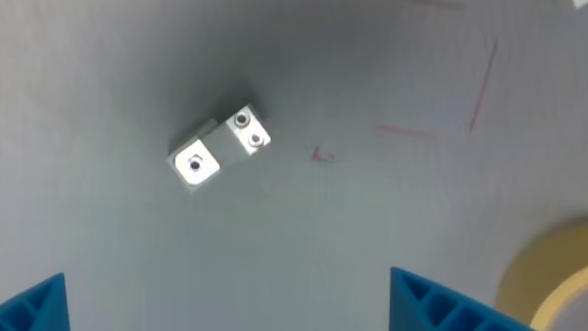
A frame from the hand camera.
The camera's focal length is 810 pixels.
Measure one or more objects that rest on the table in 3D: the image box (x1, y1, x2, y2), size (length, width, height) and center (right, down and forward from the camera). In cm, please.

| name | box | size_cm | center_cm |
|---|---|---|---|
| small metal bracket | [170, 106, 271, 189] | [5.0, 2.4, 3.0] | [-4.0, -1.1, 41.8] |

